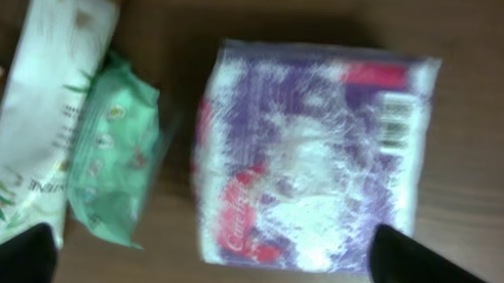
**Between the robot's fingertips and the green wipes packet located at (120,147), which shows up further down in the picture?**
The robot's fingertips

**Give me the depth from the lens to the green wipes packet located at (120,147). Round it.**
Around 20 centimetres

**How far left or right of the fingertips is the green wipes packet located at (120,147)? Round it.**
5 centimetres left

